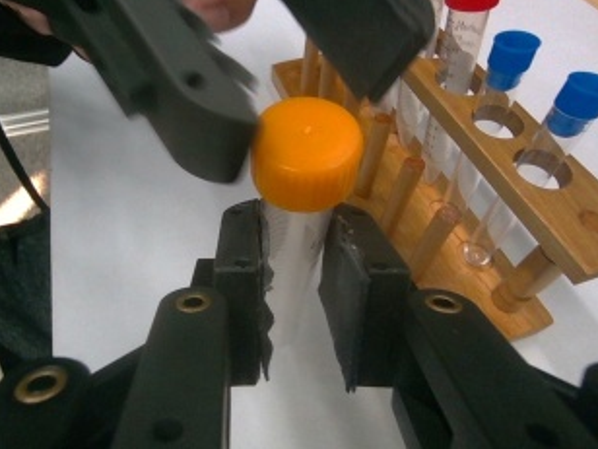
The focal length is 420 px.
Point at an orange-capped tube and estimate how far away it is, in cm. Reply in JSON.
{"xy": [307, 144], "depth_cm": 6.5}
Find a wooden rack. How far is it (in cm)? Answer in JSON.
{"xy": [591, 234], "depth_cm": 15.4}
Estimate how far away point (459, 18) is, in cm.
17.9
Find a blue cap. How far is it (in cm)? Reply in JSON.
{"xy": [517, 45], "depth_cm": 16.2}
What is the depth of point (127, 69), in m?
0.071
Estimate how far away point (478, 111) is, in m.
0.191
